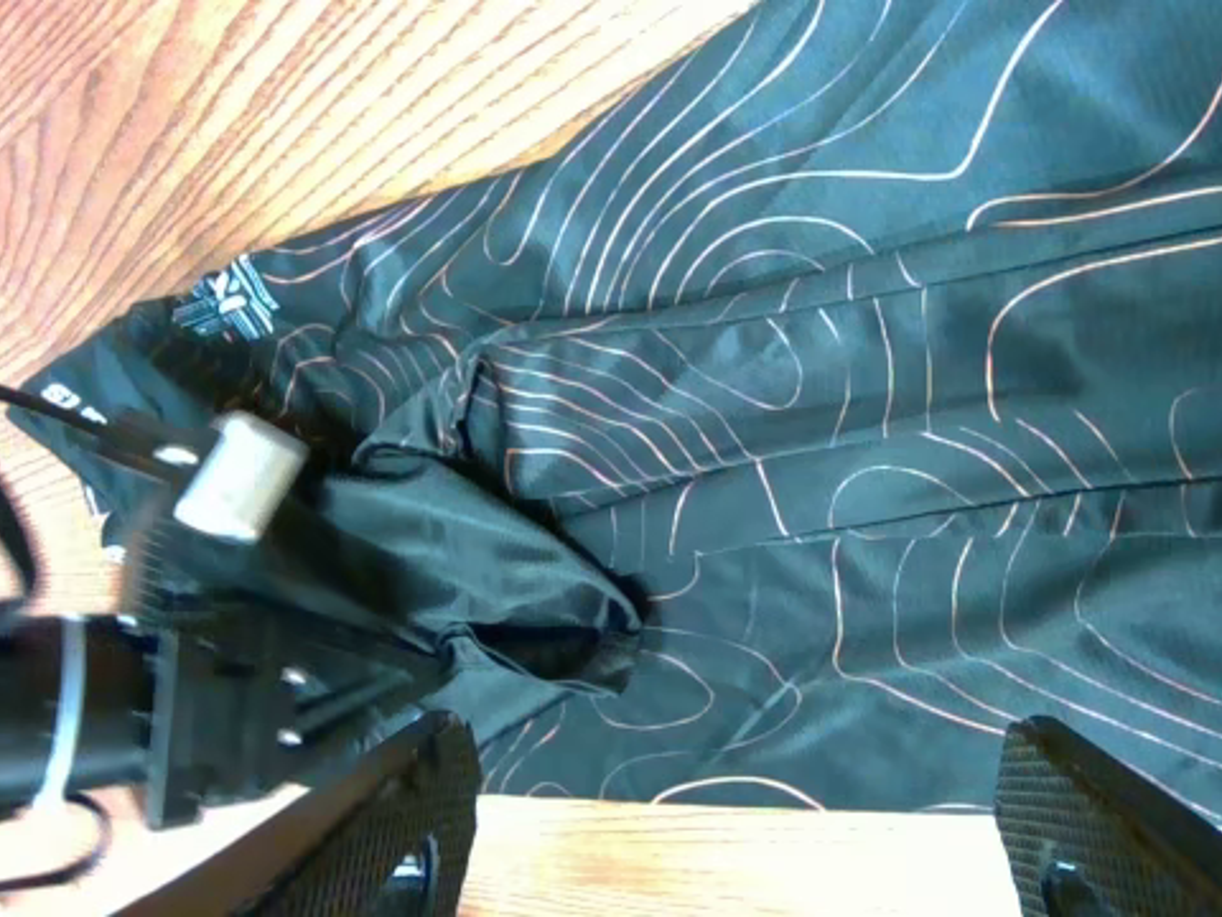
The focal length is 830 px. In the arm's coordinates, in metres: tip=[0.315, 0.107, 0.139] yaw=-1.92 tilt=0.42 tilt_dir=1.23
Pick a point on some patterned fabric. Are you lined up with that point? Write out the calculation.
Patterned fabric: pixel (989, 342)
Spot straight below the gripper: (959, 386)
Error right in the picture: about 0.006 m
Error up in the picture: about 0.013 m
Picture right, in the arm's axes = (cos(yaw), sin(yaw)) = (cos(-1.92), sin(-1.92)) = (-0.342, -0.940)
Picture up, in the arm's axes = (-sin(yaw), cos(yaw)) = (0.940, -0.342)
Move = error right * picture right + error up * picture up = 0.006 * (-0.342, -0.940) + 0.013 * (0.940, -0.342) = (0.010, -0.010) m
Goal = tip + move = (0.315, 0.107) + (0.010, -0.010) = (0.325, 0.097) m
Length of the move = sqrt(0.010^2 + (-0.010)^2) = 0.014 m
Lined up (within 0.02 m)? 0.014 < 0.02, so yes
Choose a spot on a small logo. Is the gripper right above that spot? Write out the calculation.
Small logo: pixel (230, 306)
Spot straight below the gripper: (959, 386)
Error right in the picture: about -0.282 m
Error up in the picture: about -0.011 m (measured parallel to the ground, though from here the point appears above the landing spot)
Picture right, in the arm's axes = (cos(yaw), sin(yaw)) = (cos(-1.92), sin(-1.92)) = (-0.342, -0.940)
Picture up, in the arm's axes = (-sin(yaw), cos(yaw)) = (0.940, -0.342)
Move = error right * picture right + error up * picture up = -0.282 * (-0.342, -0.940) + (-0.011) * (0.940, -0.342) = (0.086, 0.269) m
Goal = tip + move = (0.315, 0.107) + (0.086, 0.269) = (0.401, 0.376) m
Length of the move = sqrt(0.086^2 + 0.269^2) = 0.282 m
Lined up (within 0.02 m)? 0.282 >= 0.02, so no
